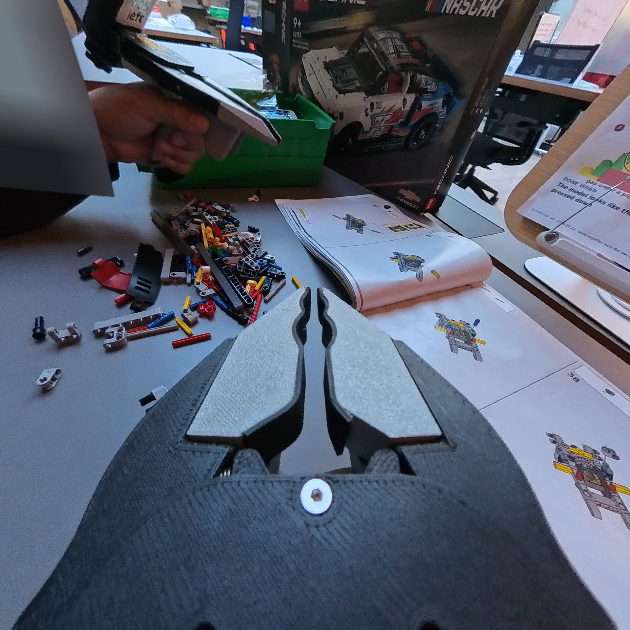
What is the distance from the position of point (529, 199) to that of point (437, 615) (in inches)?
15.59

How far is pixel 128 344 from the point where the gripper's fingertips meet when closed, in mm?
176

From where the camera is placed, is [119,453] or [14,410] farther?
[14,410]

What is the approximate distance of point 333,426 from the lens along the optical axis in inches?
3.04

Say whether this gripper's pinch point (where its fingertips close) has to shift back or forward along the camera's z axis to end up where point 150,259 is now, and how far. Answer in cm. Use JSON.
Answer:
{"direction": "forward", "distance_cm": 13.0}

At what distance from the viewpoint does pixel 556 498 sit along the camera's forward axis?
0.576 feet

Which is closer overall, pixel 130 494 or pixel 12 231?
pixel 130 494

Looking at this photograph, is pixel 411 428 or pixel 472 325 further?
pixel 472 325

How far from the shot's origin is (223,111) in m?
0.263

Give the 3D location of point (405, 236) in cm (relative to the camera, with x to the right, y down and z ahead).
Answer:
(12.8, -11.1, 37.3)

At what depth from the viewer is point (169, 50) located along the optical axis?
0.279 meters

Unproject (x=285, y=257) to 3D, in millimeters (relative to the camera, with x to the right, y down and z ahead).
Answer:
(-37, -71, 329)

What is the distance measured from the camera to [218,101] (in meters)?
0.257

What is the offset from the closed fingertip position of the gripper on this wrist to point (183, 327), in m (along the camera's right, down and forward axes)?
(-0.117, 0.025, 0.083)

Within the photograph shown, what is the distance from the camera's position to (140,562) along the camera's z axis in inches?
1.64

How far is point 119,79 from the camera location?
0.571 metres

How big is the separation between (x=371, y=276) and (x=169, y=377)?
0.208m

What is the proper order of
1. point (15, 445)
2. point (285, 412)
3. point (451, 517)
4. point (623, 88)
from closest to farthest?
point (451, 517)
point (285, 412)
point (15, 445)
point (623, 88)

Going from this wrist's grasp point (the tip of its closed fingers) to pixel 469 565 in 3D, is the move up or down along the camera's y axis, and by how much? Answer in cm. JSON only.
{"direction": "down", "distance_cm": 5.4}

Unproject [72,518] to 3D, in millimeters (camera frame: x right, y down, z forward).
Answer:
(-134, 112, 146)

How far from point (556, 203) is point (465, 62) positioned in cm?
20.8

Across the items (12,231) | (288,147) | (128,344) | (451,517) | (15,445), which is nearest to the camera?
(451,517)

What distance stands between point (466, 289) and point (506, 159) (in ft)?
7.730

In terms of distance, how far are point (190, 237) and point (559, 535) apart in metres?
0.416

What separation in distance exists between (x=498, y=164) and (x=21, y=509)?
4.262m

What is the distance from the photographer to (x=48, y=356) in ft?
0.681

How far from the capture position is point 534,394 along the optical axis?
9.01 inches
